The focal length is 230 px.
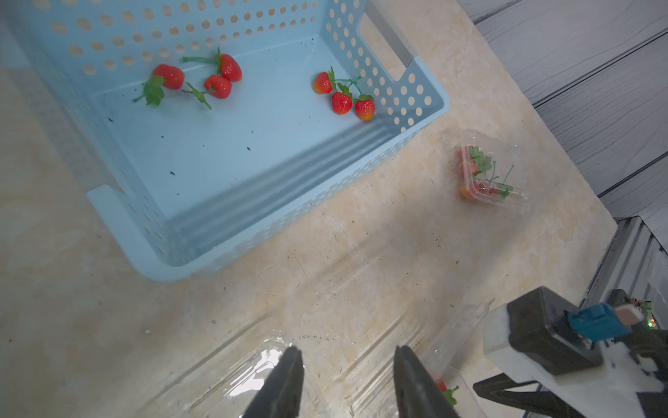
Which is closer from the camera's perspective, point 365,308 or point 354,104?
point 365,308

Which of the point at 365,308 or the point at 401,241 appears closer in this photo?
the point at 365,308

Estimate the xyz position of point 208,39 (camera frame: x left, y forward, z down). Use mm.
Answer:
(132, 236, -168)

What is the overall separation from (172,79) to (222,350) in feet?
0.761

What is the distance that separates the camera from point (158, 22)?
0.660 ft

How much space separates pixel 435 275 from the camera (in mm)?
276

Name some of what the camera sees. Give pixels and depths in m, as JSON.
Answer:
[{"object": "closed container", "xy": [506, 195], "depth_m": 0.311}]

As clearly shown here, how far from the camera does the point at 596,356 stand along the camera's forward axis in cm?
11.5

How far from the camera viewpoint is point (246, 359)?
0.193 m

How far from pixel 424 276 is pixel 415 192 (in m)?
0.097

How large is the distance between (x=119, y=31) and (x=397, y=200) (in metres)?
0.293

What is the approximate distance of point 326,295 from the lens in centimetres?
22.8

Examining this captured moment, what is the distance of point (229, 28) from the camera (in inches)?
9.46

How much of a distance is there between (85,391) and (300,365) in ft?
0.598

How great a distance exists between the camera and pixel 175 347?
181 millimetres

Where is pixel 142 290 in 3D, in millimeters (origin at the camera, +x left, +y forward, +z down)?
(155, 184, 54)

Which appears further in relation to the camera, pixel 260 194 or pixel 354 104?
pixel 354 104

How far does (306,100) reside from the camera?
0.280 meters
